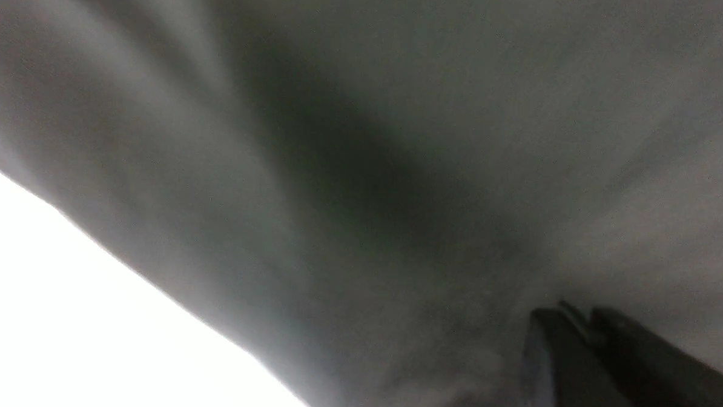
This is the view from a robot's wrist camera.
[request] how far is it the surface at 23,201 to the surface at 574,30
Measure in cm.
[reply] 19.0 centimetres
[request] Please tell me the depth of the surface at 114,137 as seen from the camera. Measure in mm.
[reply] 184 millimetres
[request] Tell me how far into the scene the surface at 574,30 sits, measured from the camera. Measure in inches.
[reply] 5.9 inches
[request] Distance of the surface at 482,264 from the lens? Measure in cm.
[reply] 16.8 centimetres
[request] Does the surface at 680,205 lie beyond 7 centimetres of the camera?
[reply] yes
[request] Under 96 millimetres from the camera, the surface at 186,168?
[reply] no
